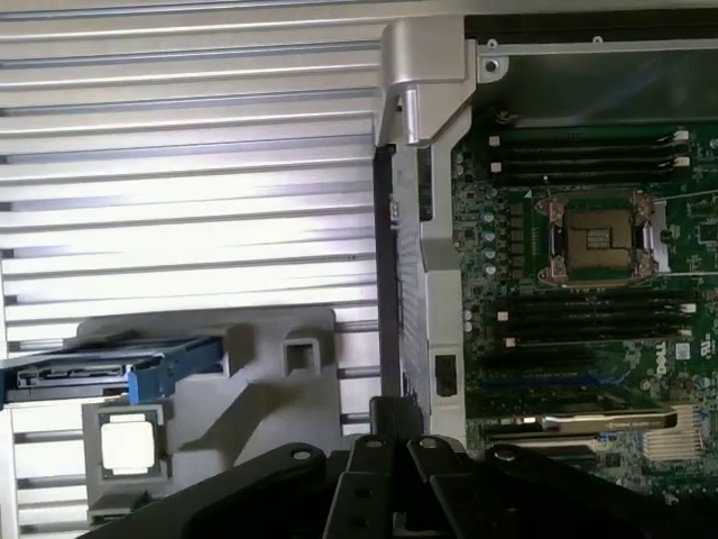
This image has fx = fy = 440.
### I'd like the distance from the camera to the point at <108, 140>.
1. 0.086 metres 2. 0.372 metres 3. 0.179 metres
2

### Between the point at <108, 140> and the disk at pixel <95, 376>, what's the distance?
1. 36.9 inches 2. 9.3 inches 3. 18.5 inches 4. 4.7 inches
2

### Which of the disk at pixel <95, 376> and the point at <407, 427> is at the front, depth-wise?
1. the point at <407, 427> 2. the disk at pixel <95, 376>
1

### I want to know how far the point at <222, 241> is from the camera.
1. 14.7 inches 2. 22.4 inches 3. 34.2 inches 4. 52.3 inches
1

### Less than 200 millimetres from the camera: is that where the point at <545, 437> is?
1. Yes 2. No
2

